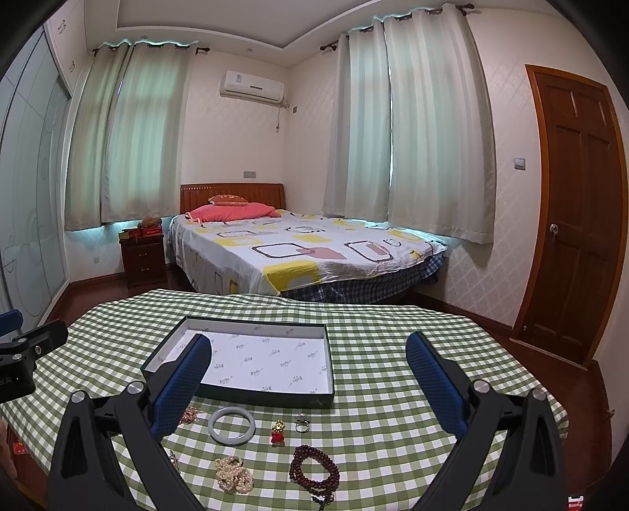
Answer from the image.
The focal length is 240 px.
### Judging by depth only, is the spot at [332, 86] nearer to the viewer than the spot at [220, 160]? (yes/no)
Yes.

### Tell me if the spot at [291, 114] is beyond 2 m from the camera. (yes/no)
Yes.

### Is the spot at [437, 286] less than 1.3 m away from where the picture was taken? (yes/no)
No.

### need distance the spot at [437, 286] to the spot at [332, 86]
2.41 m.

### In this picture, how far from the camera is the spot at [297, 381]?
0.39 m.

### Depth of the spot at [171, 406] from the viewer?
0.07 m.

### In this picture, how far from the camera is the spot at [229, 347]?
0.47 m.

